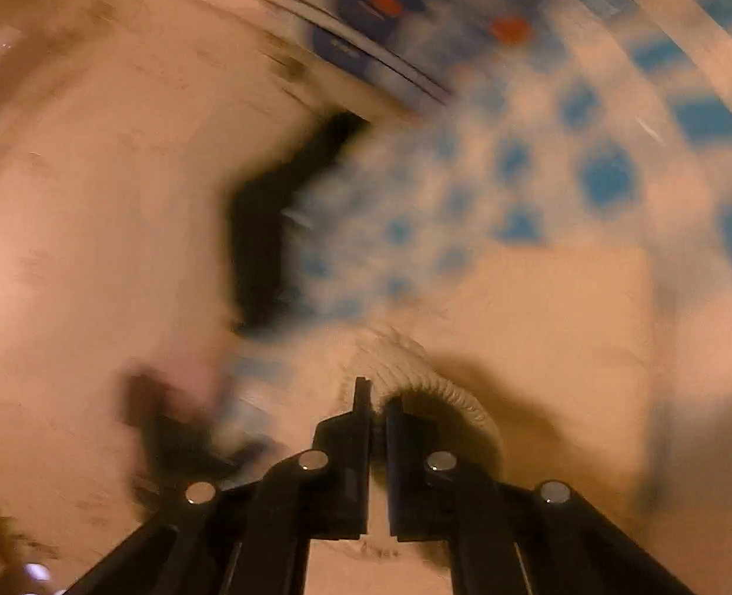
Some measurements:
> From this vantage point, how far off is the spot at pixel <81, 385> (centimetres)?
roughly 76.8 cm
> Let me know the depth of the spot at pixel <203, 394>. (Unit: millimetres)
roughly 697 mm
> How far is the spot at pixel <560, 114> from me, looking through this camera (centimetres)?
roughly 31.5 cm
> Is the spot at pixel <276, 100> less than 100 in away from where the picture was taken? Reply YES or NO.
YES
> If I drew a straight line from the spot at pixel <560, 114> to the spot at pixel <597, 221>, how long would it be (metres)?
roughly 0.155 m
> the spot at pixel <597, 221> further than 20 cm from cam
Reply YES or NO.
YES
